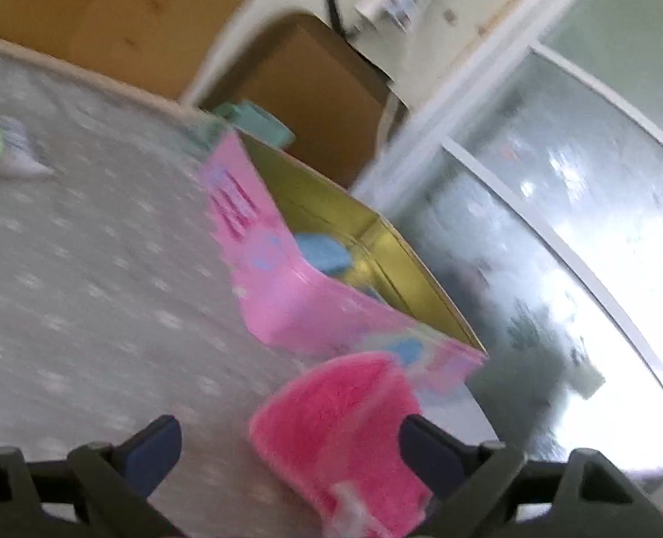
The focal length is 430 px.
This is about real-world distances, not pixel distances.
What distance is there between pixel (13, 299) and pixel (145, 256)?
Answer:
~11.7cm.
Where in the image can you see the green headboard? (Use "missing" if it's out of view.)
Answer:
missing
